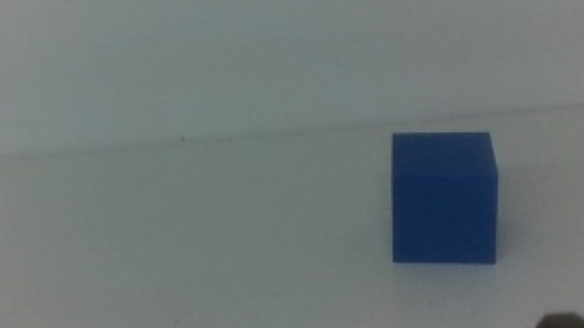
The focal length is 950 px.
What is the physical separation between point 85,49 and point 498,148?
0.278 meters

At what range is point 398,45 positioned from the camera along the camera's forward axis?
2.102 feet

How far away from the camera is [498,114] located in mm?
664

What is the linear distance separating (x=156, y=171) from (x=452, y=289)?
23.1 cm

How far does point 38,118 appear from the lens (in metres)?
0.649

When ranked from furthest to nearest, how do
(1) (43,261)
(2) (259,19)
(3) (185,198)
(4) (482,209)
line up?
(2) (259,19) > (3) (185,198) > (1) (43,261) > (4) (482,209)

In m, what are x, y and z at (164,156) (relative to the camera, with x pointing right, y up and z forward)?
(-0.087, 0.005, 0.645)

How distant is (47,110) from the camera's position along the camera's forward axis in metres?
0.646

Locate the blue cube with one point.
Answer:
(442,196)

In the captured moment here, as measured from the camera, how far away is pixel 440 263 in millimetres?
499

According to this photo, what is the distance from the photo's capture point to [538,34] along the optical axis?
0.643m

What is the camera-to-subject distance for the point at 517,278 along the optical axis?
19.01 inches

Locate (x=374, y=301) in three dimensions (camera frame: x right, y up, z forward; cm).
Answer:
(4.0, -6.8, 47.2)

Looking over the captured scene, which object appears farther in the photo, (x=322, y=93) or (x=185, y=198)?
(x=322, y=93)

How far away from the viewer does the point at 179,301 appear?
19.04 inches

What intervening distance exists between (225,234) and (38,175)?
0.164m

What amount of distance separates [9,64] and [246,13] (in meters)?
0.164

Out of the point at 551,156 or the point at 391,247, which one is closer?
the point at 391,247
